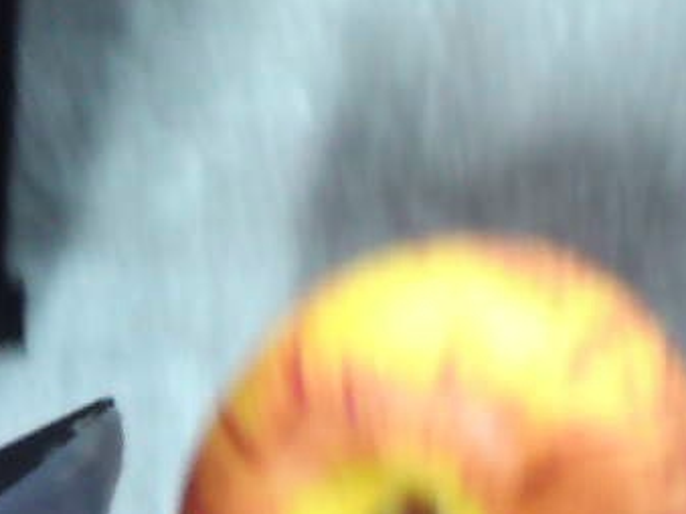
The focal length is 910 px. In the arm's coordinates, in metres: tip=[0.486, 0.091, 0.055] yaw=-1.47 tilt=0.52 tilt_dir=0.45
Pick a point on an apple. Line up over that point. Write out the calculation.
Apple: at (464, 458)
Where the gripper would land: (454, 424)
Error right in the picture: about 0.007 m
Error up in the picture: about -0.002 m
Picture right, in the arm's axes = (cos(yaw), sin(yaw)) = (cos(-1.47), sin(-1.47)) = (0.101, -0.995)
Picture up, in the arm's axes = (-sin(yaw), cos(yaw)) = (0.995, 0.101)
Move = error right * picture right + error up * picture up = 0.007 * (0.101, -0.995) + (-0.002) * (0.995, 0.101) = (-0.001, -0.007) m
Goal = tip + move = (0.486, 0.091) + (-0.001, -0.007) = (0.485, 0.084) m
Distance to move = sqrt((-0.001)^2 + (-0.007)^2) = 0.007 m
Already lined up (within 0.02 m)? 0.007 < 0.02, so yes
